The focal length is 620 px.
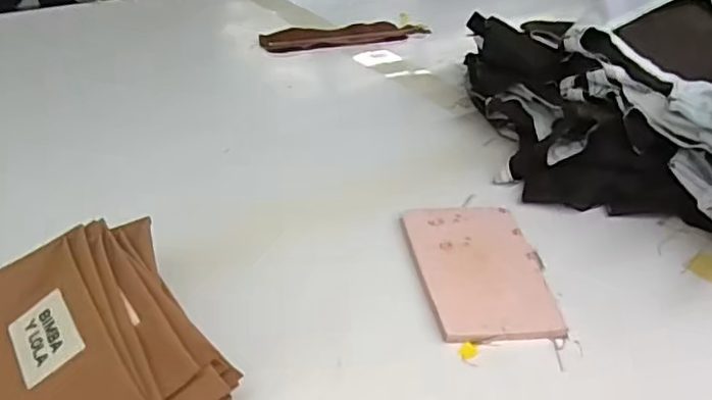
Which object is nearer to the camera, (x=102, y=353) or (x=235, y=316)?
(x=102, y=353)

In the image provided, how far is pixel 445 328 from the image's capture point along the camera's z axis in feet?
1.67

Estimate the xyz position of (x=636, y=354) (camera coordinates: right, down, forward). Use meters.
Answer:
(0.231, 0.128, 0.516)

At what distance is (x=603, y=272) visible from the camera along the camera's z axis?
592 millimetres

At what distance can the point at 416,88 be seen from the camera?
915 millimetres

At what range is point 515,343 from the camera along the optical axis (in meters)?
0.50

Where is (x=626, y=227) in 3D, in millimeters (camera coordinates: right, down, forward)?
(284, 28, 655)

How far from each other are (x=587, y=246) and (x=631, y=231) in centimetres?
6.3

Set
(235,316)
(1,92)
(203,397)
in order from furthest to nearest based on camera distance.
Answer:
(1,92) > (235,316) > (203,397)

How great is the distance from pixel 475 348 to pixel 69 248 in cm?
32.0

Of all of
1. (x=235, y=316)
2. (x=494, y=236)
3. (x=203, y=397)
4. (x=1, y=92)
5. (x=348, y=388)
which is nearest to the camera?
(x=203, y=397)

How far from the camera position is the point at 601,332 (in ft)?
1.73

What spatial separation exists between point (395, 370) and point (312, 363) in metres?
0.06

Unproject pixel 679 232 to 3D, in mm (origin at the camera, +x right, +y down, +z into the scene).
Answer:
(336, 33, 646)

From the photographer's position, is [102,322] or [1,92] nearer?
[102,322]

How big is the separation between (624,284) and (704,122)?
17.2 centimetres

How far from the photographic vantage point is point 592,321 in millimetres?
535

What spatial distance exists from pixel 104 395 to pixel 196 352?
0.06 metres

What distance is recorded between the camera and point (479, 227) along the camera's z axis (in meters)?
0.62

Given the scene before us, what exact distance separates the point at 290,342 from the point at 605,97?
0.43 metres

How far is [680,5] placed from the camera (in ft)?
2.54

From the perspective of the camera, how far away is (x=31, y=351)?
400 millimetres

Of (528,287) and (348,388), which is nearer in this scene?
(348,388)
